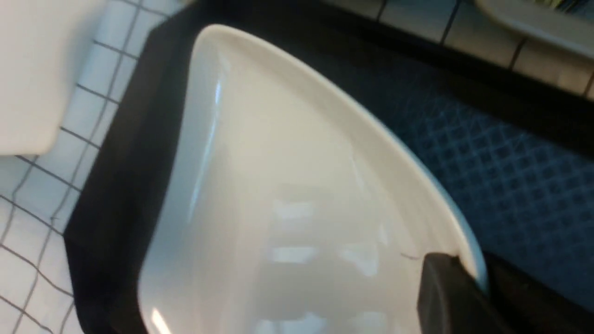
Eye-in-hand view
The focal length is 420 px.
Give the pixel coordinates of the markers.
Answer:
I don't see the markers anywhere in the frame.
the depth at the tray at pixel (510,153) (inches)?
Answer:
around 10.9 inches
